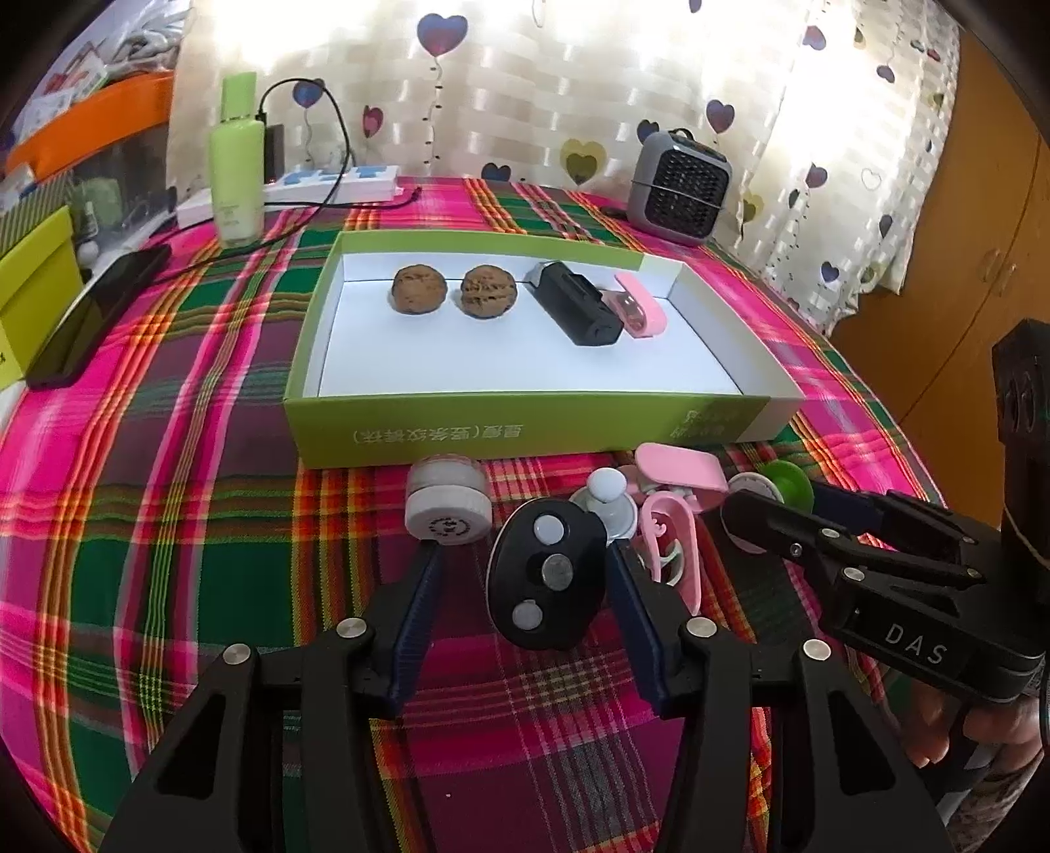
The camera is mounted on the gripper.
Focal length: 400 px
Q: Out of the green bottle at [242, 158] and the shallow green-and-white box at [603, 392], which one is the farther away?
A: green bottle
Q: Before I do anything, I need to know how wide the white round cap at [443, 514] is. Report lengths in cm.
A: 2.6
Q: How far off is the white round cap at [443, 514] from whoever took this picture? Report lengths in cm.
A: 11.4
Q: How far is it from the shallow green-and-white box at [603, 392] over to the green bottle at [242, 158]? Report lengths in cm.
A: 32.0
